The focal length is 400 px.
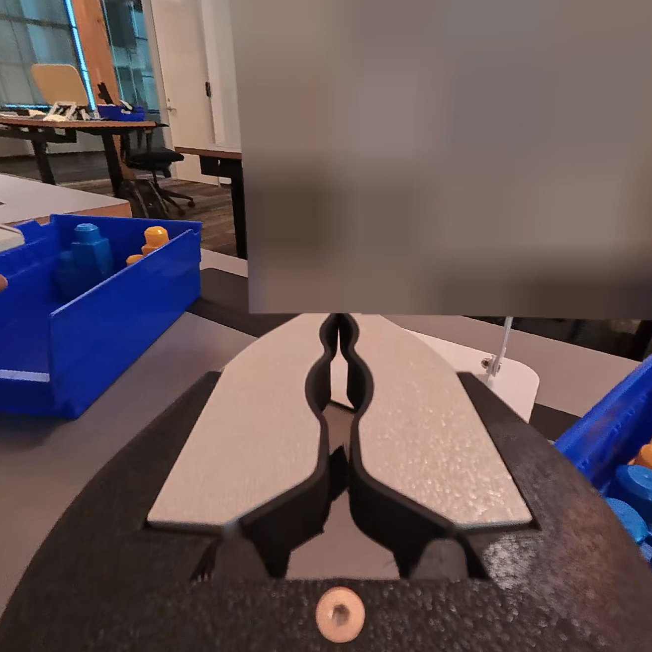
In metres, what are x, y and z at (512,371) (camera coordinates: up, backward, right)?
(-0.048, -0.411, 0.196)

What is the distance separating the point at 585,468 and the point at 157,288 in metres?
0.416

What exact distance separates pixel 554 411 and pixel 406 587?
0.374m

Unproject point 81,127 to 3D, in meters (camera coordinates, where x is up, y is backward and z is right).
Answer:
(1.331, -2.793, -1.640)

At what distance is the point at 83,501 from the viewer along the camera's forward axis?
0.068 meters

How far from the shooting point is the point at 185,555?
0.196 ft

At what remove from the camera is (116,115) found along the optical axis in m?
3.118

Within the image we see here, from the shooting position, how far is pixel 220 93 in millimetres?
4876

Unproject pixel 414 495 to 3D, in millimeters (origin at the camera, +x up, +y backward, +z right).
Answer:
(-29, -67, 15)

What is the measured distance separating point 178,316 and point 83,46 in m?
4.651

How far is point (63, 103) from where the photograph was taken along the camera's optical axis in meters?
2.871

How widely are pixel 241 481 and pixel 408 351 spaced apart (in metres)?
0.052

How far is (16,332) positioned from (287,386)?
0.519 m

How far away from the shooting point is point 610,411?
216 mm

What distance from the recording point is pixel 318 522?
76 mm

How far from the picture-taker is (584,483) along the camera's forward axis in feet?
0.223

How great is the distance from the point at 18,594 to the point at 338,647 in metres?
0.045

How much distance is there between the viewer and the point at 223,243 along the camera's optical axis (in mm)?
3211
